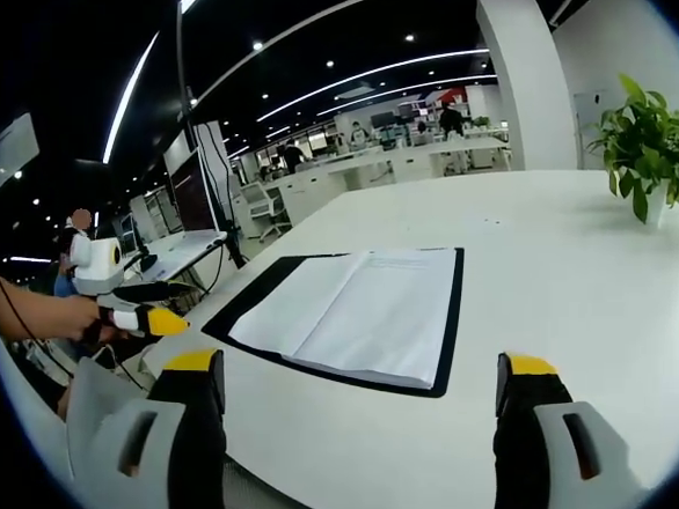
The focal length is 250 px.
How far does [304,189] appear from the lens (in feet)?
9.085

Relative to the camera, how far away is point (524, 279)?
0.301 meters

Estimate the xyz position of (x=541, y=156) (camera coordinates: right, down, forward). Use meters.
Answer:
(2.149, -1.055, 1.794)

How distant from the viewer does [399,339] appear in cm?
28.3

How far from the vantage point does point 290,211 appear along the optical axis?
9.755 ft

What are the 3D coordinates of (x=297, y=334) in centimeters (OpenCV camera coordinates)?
(-6.5, 12.2, 35.4)

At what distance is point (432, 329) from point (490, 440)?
0.525 feet

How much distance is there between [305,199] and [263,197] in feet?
2.434

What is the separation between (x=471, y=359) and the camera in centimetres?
23.1

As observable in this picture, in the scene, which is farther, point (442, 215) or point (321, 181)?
point (321, 181)

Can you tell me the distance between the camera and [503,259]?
36.5 centimetres

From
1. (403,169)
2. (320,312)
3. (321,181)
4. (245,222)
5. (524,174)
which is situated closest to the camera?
(320,312)

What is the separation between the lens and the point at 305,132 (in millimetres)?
5555

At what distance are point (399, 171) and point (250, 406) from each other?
2440mm

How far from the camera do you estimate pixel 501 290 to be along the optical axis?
303 mm

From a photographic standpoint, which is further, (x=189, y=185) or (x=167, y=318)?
(x=189, y=185)

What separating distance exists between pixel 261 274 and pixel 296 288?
177mm
